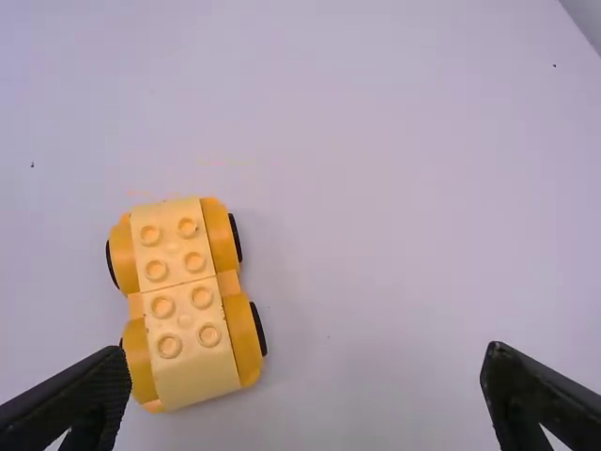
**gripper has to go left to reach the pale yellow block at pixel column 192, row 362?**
yep

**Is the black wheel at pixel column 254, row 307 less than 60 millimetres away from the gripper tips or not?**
nope

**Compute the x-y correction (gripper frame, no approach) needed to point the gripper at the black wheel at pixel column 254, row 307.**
left 23 millimetres, then down 35 millimetres

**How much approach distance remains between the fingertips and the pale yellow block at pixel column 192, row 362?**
38 millimetres

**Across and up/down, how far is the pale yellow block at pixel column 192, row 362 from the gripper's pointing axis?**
left 44 millimetres, then down 38 millimetres

